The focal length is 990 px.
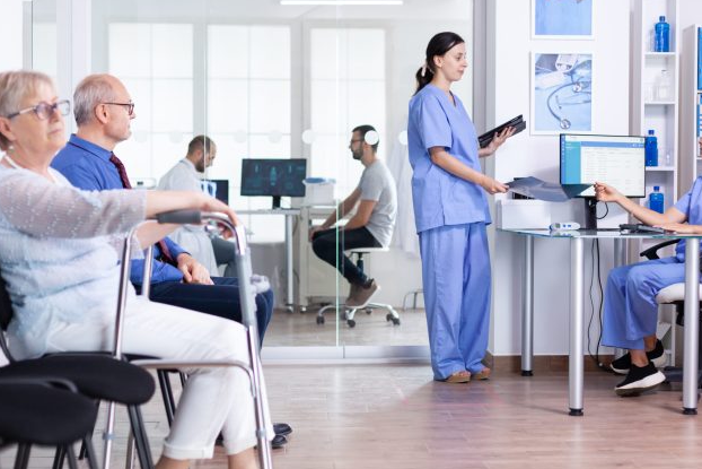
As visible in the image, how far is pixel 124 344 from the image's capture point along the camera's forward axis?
239 cm

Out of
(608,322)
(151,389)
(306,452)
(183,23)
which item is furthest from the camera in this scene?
(183,23)

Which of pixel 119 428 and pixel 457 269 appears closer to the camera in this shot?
pixel 119 428

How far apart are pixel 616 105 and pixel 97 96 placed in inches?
111

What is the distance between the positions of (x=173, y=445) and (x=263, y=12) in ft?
10.9

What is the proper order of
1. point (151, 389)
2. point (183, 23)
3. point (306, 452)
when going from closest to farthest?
point (151, 389) → point (306, 452) → point (183, 23)

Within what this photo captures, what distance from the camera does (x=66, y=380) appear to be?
1.99 metres

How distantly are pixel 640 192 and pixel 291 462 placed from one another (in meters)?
2.41

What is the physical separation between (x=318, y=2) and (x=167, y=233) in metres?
2.95

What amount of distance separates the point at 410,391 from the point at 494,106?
1508 mm

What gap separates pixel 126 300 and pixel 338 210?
119 inches

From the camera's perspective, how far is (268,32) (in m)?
5.31

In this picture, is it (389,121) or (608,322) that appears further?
(389,121)

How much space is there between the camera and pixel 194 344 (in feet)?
7.83

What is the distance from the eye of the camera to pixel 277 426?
3501mm

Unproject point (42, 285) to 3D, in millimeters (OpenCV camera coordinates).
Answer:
(-706, 116, 2305)

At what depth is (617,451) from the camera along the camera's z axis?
3.28 meters

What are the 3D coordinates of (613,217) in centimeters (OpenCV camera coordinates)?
(131, -8, 492)

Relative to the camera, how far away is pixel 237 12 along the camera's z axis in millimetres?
5305

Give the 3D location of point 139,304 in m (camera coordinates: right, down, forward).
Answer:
(-0.53, 0.17, 2.50)

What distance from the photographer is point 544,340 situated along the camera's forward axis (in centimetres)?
498

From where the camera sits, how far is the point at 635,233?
4.10 m

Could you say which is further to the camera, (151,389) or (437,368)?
(437,368)
